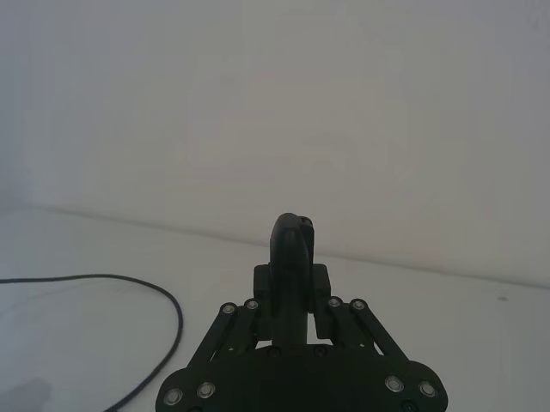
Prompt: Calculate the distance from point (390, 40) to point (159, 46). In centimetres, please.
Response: About 26.0 cm apart.

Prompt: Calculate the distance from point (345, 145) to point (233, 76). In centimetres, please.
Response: About 15.5 cm apart.

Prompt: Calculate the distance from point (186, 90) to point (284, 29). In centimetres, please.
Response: About 13.9 cm apart.

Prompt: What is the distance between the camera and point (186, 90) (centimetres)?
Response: The camera is 41.5 cm from point (186, 90).

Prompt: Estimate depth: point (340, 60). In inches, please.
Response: The camera is 14.1 in from point (340, 60).

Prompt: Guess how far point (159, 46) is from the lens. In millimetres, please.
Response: Approximately 397 mm.

